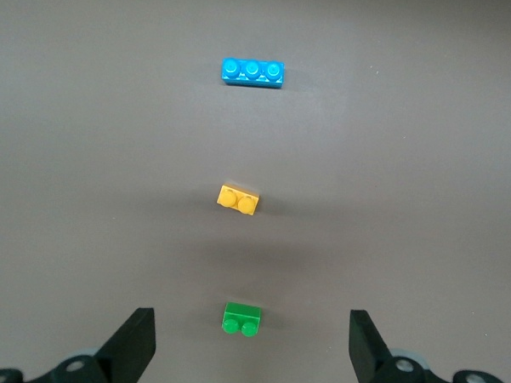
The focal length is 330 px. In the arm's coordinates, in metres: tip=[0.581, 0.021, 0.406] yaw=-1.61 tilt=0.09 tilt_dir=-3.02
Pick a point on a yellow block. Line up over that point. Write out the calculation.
Yellow block: at (239, 199)
Where the gripper would land: (265, 184)
Offset right in the image: about -0.041 m
Offset up in the image: about -0.016 m
Image right, in the arm's axes = (cos(yaw), sin(yaw)) = (cos(-1.61), sin(-1.61)) = (-0.039, -0.999)
Image up, in the arm's axes = (-sin(yaw), cos(yaw)) = (0.999, -0.039)
Move = offset right * image right + offset up * image up = -0.041 * (-0.039, -0.999) + (-0.016) * (0.999, -0.039) = (-0.014, 0.042) m
Goal = tip + move = (0.581, 0.021) + (-0.014, 0.042) = (0.567, 0.063) m
Distance to move = sqrt((-0.014)^2 + 0.042^2) = 0.044 m
Lined up before moving (within 0.02 m)? 0.044 >= 0.02, so no
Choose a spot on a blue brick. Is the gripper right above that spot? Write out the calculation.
Blue brick: at (252, 71)
Where the gripper would land: (265, 184)
Offset right in the image: about -0.014 m
Offset up in the image: about 0.181 m
Image right, in the arm's axes = (cos(yaw), sin(yaw)) = (cos(-1.61), sin(-1.61)) = (-0.039, -0.999)
Image up, in the arm's axes = (-sin(yaw), cos(yaw)) = (0.999, -0.039)
Move = offset right * image right + offset up * image up = -0.014 * (-0.039, -0.999) + 0.181 * (0.999, -0.039) = (0.181, 0.007) m
Goal = tip + move = (0.581, 0.021) + (0.181, 0.007) = (0.762, 0.028) m
Distance to move = sqrt(0.181^2 + 0.007^2) = 0.181 m
Lined up (within 0.02 m)? 0.181 >= 0.02, so no
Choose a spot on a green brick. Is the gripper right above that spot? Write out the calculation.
Green brick: at (242, 318)
Where the gripper would land: (265, 184)
Offset right in the image: about -0.044 m
Offset up in the image: about -0.225 m
Image right, in the arm's axes = (cos(yaw), sin(yaw)) = (cos(-1.61), sin(-1.61)) = (-0.039, -0.999)
Image up, in the arm's axes = (-sin(yaw), cos(yaw)) = (0.999, -0.039)
Move = offset right * image right + offset up * image up = -0.044 * (-0.039, -0.999) + (-0.225) * (0.999, -0.039) = (-0.223, 0.053) m
Goal = tip + move = (0.581, 0.021) + (-0.223, 0.053) = (0.358, 0.074) m
Distance to move = sqrt((-0.223)^2 + 0.053^2) = 0.229 m
Lined up (within 0.02 m)? 0.229 >= 0.02, so no
